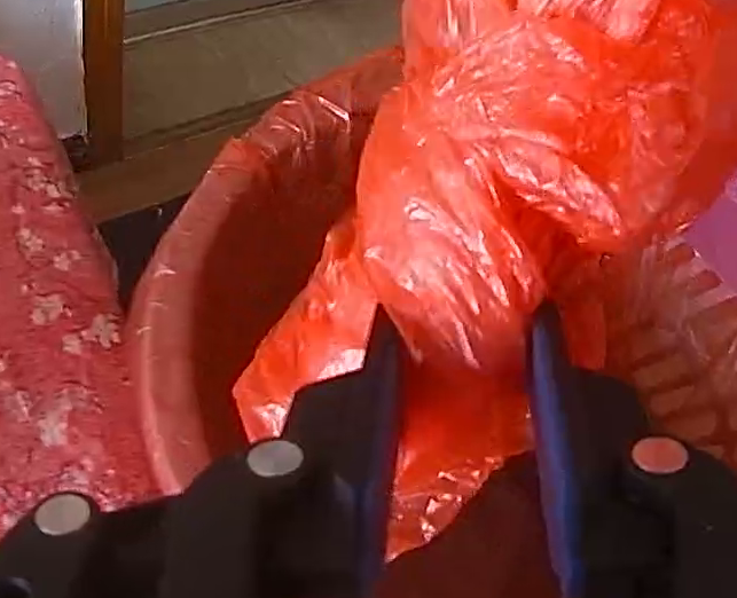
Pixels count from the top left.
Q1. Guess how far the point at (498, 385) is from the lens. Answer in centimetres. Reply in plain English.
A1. The point at (498, 385) appears at a camera distance of 11.4 centimeters.

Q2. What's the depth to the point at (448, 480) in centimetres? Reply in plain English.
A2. The point at (448, 480) sits 13.0 centimeters from the camera.

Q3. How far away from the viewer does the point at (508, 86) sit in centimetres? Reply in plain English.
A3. The point at (508, 86) is at a depth of 10.0 centimeters.

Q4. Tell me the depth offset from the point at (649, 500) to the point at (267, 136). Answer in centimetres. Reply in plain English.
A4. Along the depth axis, the point at (267, 136) lies beyond the point at (649, 500) by 18.8 centimeters.

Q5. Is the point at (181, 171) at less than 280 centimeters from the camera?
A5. Yes

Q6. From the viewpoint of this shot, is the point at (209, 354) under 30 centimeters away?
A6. Yes

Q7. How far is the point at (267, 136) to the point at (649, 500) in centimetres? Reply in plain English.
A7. From the point at (267, 136) to the point at (649, 500) it is 21.8 centimeters.

